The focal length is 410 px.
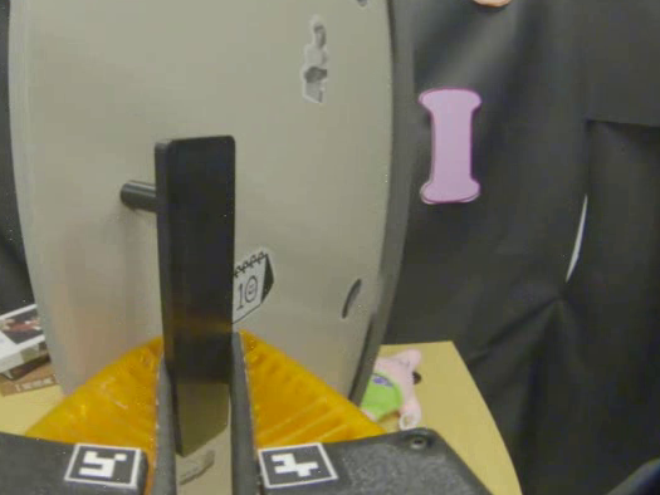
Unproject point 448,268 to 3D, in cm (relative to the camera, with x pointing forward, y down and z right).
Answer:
(105.7, 6.8, 31.4)

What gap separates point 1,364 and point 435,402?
2.740 feet

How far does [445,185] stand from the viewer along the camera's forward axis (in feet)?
3.180

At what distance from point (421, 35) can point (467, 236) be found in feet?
1.845

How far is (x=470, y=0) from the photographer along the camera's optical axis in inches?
31.62

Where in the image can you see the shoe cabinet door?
(186, 86)

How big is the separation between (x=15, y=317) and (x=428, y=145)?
1019 millimetres

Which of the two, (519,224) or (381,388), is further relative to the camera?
(519,224)

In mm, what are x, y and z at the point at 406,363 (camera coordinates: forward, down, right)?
(906, 302, 189)

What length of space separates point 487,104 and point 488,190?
0.770ft

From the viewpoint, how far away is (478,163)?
958 mm

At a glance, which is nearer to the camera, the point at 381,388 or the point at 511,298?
the point at 381,388

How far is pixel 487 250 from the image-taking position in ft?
3.434

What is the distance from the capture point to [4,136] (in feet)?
2.443

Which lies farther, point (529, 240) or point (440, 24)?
point (529, 240)

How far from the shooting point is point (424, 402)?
78.2 centimetres

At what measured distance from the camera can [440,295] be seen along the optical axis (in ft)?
3.565

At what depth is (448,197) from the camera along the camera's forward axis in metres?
0.983
